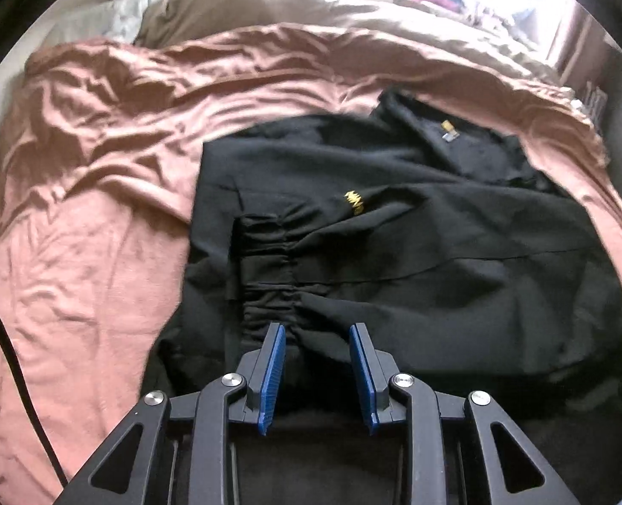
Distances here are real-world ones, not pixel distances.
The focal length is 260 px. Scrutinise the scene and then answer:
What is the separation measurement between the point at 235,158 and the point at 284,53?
1.080 ft

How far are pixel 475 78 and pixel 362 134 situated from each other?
0.366 metres

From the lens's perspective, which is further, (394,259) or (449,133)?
(449,133)

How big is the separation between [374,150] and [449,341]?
7.63 inches

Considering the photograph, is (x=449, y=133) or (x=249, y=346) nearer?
(x=249, y=346)

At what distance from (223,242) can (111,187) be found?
196 millimetres

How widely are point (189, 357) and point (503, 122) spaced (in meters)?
0.602

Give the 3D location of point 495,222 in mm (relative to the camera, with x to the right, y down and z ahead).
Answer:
(169, -30, 196)

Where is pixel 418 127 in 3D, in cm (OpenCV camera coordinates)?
(11.9, -14.1, 25.2)

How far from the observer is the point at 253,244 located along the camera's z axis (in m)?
0.157

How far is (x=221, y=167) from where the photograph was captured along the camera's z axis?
0.210 m

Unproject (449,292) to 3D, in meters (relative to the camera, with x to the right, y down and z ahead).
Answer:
(0.095, 0.027, 0.160)

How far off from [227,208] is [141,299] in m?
0.098

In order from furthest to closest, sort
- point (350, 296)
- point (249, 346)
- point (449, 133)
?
point (449, 133), point (350, 296), point (249, 346)

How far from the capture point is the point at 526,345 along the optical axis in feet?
0.412

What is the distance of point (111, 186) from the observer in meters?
0.233

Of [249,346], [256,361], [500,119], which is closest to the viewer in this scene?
[256,361]

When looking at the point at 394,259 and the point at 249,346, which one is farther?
the point at 394,259

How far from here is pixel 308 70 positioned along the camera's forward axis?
1.212ft

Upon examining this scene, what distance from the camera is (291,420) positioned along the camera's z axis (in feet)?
0.402

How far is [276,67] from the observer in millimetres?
367

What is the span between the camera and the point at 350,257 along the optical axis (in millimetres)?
173

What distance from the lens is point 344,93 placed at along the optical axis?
0.346 meters
